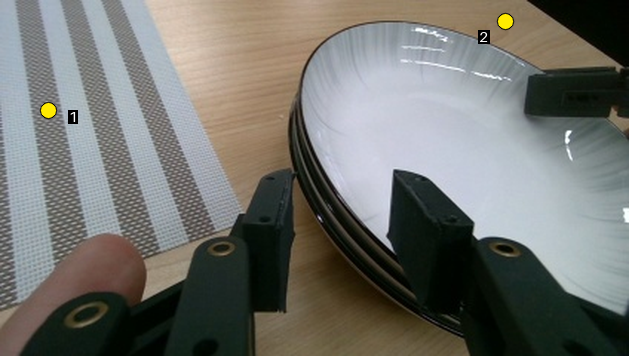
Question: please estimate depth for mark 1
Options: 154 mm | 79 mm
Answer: 154 mm

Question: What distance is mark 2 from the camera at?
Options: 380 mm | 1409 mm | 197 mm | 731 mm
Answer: 380 mm

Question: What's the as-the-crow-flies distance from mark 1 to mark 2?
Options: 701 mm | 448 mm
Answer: 448 mm

